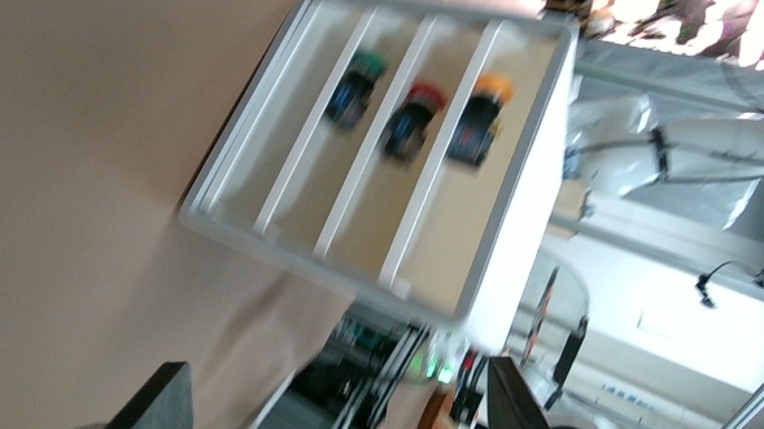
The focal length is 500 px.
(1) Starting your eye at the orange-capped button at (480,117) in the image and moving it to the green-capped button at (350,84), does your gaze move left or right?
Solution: Left.
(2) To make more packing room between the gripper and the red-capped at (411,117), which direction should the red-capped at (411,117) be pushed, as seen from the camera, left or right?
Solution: Right.
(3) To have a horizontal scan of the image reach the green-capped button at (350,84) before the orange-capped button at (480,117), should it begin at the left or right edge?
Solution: Left.
